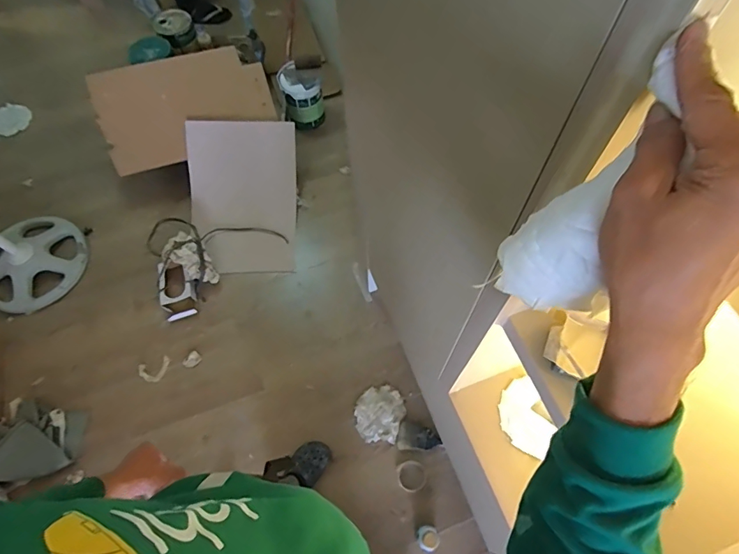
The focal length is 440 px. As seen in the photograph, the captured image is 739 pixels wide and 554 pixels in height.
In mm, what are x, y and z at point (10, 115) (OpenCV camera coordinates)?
(-1706, -764, 2126)

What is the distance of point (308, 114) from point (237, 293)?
33.88 inches

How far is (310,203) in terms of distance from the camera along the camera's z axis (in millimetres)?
1883

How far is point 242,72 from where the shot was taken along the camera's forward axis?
186.0cm

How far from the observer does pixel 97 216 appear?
182.4cm

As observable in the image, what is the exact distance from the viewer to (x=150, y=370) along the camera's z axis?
61.49 inches

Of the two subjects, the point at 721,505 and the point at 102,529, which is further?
the point at 721,505

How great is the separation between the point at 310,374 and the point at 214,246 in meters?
0.67

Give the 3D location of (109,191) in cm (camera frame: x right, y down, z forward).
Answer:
(-105.4, -34.4, 180.7)

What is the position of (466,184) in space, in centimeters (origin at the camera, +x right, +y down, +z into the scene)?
(23.0, -22.0, 106.8)

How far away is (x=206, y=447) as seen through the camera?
1.44 metres

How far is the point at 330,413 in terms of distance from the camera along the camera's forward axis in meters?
1.50

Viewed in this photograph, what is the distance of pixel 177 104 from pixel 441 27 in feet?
4.34

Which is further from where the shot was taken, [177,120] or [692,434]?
[177,120]

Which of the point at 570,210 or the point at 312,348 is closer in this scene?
the point at 570,210

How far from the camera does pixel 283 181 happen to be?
1.80 metres

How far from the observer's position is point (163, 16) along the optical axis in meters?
1.90

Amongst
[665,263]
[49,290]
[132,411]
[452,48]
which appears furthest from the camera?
[49,290]

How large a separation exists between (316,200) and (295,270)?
1.147 feet

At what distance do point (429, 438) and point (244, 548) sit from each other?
1159mm

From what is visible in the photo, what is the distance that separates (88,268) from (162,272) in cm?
32.8

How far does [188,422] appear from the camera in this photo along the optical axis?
1.50m

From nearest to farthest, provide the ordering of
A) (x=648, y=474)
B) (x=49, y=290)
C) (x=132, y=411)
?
1. (x=648, y=474)
2. (x=132, y=411)
3. (x=49, y=290)
